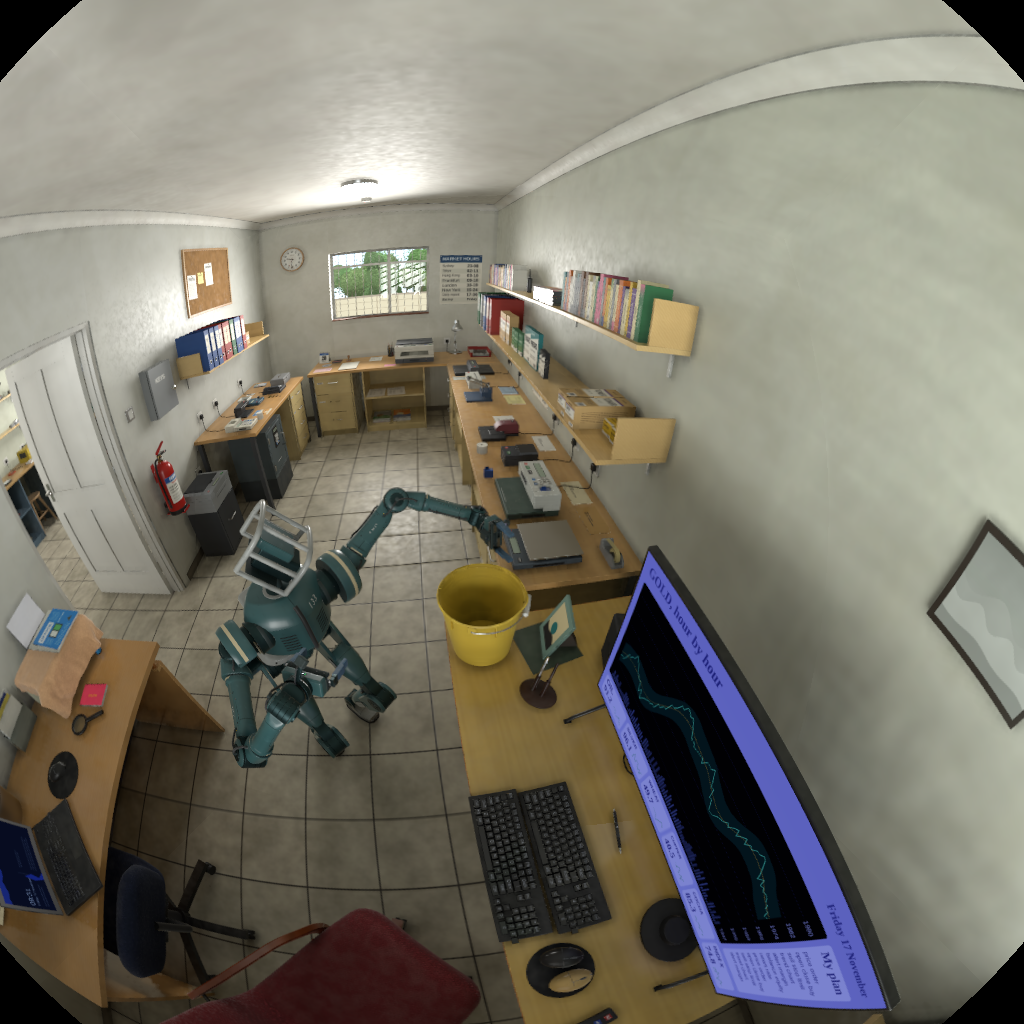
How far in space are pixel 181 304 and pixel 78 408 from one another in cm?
128.4

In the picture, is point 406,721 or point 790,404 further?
point 406,721

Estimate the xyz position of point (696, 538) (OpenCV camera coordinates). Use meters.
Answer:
(0.643, 0.092, 1.303)

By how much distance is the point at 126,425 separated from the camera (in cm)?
167.1

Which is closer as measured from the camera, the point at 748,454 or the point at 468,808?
the point at 748,454

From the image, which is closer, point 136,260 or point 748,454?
point 748,454

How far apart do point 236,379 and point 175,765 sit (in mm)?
3530

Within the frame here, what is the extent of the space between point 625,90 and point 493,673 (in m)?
2.103

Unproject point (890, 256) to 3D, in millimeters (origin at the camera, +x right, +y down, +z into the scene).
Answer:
(768, -519, 434)

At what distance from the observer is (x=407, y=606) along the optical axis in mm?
2454

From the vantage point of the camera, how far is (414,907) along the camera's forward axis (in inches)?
41.09

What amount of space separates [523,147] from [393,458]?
3.126 metres

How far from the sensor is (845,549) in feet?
2.295

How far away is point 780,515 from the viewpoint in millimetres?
910

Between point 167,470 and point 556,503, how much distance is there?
8.320 feet

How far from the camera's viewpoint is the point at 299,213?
123.03 inches

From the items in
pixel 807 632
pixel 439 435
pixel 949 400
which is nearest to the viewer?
pixel 949 400

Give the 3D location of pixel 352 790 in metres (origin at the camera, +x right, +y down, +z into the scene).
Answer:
(-0.743, 1.297, 1.463)

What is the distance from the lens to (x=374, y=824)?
1.343 meters

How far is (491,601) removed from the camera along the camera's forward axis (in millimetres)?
1420

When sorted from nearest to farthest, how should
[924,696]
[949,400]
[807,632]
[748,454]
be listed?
[949,400], [924,696], [807,632], [748,454]

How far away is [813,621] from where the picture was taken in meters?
0.793

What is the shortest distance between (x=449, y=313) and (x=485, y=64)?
395.8 centimetres
